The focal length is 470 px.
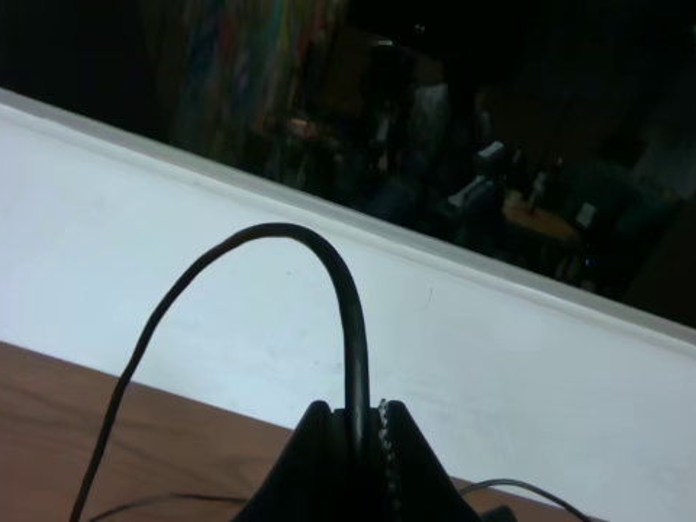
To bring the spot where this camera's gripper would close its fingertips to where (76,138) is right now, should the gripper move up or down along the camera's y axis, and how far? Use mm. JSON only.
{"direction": "up", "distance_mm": 192}

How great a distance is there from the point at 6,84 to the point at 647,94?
1232 millimetres

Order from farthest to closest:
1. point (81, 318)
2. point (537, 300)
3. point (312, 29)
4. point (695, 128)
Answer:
1. point (695, 128)
2. point (312, 29)
3. point (81, 318)
4. point (537, 300)

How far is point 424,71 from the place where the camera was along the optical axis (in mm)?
1032

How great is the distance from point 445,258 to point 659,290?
88.8cm

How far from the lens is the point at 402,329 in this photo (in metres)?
0.693

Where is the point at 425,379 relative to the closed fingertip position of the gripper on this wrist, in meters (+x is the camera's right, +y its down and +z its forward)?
(0.119, 0.149, 0.631)

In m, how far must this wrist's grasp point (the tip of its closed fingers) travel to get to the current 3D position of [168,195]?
0.600

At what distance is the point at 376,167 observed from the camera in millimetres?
1114

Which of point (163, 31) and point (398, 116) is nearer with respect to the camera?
point (163, 31)

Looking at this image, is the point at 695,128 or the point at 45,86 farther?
the point at 695,128

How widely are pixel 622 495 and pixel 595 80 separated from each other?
0.849 m

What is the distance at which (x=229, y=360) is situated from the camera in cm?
73.3

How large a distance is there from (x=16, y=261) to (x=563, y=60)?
1.103 m

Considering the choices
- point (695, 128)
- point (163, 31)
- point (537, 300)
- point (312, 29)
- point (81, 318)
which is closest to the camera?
point (537, 300)

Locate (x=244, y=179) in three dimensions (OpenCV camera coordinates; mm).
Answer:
(-142, -112, 649)

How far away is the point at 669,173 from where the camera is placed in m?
1.110

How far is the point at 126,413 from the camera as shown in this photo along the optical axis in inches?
27.73

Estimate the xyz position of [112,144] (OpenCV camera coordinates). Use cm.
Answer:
(-30.4, -15.1, 61.2)

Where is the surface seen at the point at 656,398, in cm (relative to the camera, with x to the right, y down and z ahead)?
(48.1, 21.4, 71.7)

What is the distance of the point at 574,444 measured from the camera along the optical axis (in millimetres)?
764

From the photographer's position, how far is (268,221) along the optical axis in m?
0.642

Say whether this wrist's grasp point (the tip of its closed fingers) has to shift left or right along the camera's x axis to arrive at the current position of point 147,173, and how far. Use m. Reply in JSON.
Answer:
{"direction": "left", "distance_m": 0.264}

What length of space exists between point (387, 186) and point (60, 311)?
72.0cm

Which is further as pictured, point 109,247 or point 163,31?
point 163,31

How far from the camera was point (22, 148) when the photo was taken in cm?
61.9

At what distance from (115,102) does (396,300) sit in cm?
62.0
